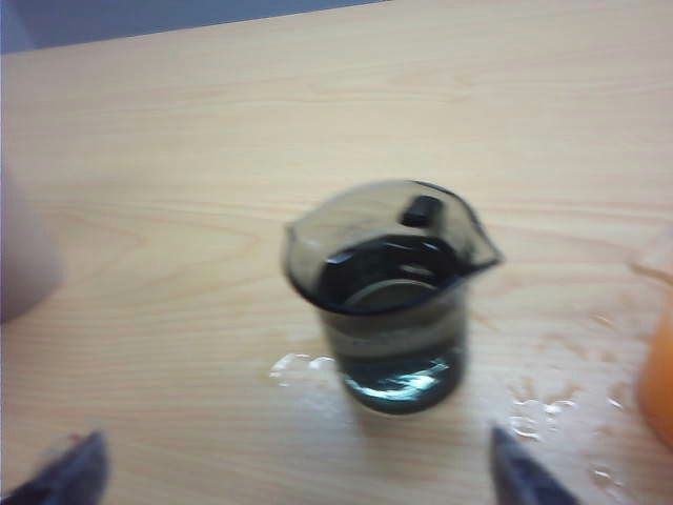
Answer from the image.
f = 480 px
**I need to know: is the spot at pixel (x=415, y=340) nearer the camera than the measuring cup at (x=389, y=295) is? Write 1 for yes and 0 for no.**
1

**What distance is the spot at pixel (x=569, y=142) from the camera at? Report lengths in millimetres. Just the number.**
261

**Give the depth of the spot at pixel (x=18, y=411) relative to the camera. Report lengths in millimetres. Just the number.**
200

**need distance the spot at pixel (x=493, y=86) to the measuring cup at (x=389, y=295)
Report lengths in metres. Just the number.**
0.211

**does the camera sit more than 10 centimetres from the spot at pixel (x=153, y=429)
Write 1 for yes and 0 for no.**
1

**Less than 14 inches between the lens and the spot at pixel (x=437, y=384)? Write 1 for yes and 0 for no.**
1

